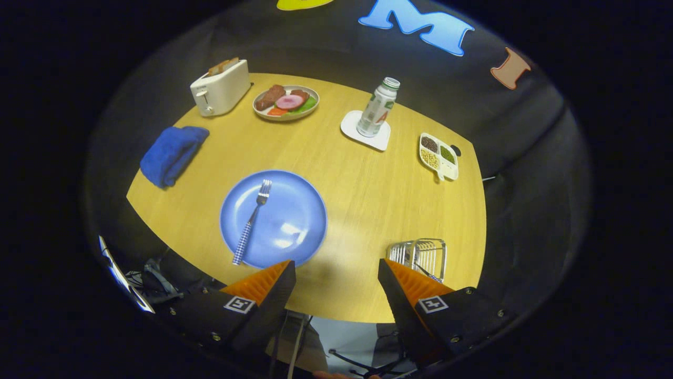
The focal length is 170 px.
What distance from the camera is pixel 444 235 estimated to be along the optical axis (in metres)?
0.357

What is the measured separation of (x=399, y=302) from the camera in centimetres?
8.5

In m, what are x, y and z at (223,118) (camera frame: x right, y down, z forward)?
(-0.350, -0.250, 0.363)

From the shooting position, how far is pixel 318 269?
277 millimetres

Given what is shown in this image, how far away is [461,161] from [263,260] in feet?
2.224

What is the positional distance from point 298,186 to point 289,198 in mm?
31

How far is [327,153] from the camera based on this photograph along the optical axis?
383mm

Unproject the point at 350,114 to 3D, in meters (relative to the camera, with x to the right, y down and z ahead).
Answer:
(0.027, -0.262, 0.451)

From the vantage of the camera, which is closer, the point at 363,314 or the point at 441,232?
the point at 363,314

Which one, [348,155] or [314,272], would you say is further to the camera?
[348,155]

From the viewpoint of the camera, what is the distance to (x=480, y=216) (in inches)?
16.30

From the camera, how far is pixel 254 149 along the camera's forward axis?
348 millimetres

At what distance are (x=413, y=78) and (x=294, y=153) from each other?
1.661 feet

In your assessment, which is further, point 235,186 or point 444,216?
point 444,216

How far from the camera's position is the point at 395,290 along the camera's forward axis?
96 mm

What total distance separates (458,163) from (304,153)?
0.510 meters

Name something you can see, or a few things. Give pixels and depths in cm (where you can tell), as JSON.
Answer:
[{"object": "checked blue handle", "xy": [243, 243], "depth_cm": 24.6}, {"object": "wire cutlery holder", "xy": [419, 257]}, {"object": "toaster", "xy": [220, 88]}, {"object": "round blue plate", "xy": [294, 210], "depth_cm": 30.4}]

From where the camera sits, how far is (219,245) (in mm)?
249
